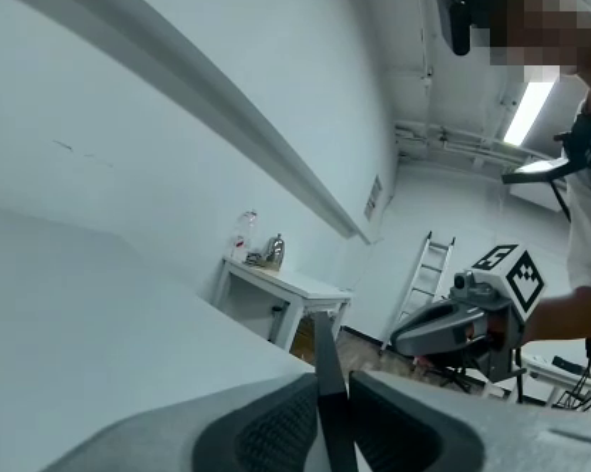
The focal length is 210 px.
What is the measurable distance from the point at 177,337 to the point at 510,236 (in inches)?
150.88

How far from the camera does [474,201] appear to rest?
2.64 meters

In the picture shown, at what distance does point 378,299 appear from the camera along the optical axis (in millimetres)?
2943

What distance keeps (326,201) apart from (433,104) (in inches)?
75.49

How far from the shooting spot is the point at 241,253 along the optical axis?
1.21 meters

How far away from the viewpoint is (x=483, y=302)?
17.3cm

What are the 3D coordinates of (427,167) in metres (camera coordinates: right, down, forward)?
(2.149, -1.236, 3.153)

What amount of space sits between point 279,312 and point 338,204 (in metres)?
1.08

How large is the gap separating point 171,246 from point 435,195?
349.6cm

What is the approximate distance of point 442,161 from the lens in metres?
2.98

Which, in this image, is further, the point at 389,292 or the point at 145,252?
the point at 389,292

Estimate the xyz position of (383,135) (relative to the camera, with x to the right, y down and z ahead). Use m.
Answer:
(1.022, -1.257, 2.407)

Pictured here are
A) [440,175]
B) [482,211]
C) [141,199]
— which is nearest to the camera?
[141,199]

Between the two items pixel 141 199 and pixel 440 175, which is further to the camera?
pixel 440 175

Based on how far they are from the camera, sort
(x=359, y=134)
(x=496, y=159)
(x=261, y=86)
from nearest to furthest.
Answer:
(x=261, y=86) → (x=359, y=134) → (x=496, y=159)

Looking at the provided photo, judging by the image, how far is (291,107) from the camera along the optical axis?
3.611ft

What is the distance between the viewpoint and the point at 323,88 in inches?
49.82

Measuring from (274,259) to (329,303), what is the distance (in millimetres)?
436

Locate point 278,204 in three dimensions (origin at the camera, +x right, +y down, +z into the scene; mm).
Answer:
(-116, -217, 1475)

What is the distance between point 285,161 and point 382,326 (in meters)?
2.64

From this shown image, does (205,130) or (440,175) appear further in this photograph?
(440,175)

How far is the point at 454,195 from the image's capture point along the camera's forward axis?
281.8cm

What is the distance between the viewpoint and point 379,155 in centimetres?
245.6
